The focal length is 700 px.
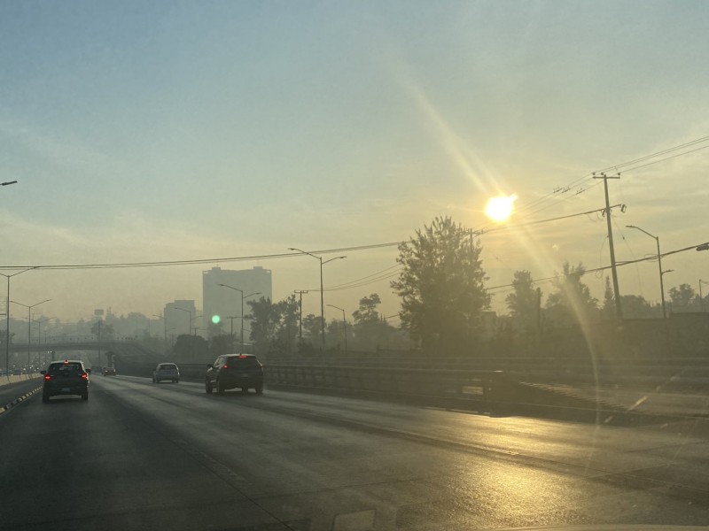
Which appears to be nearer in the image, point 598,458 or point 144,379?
point 598,458

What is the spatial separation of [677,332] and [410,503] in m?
43.6

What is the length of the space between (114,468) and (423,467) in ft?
16.6

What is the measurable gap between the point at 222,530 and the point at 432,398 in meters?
18.7

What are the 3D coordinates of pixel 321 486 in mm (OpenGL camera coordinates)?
(-442, -2944, -9305)

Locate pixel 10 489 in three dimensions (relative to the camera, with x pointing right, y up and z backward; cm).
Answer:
(-489, -319, -992)

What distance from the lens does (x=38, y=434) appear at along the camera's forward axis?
1734 centimetres

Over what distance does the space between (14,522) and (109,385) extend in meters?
47.9

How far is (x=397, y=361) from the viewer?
187 feet

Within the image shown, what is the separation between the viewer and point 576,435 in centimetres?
1371

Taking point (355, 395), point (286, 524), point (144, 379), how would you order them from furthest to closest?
point (144, 379)
point (355, 395)
point (286, 524)

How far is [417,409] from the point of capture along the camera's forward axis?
21547mm

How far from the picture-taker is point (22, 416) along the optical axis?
2375 cm

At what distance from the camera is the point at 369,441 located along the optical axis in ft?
45.6

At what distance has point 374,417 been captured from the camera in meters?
19.1

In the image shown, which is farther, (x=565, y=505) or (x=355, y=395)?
(x=355, y=395)

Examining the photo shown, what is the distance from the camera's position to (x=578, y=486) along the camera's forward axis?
340 inches

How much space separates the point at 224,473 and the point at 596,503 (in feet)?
18.1

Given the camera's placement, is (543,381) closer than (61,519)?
No

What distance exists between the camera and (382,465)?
10883 mm

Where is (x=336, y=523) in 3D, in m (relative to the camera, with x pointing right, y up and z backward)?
(-0.19, -2.67, -7.23)

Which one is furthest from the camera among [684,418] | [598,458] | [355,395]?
[355,395]

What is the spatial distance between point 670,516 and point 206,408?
1961cm
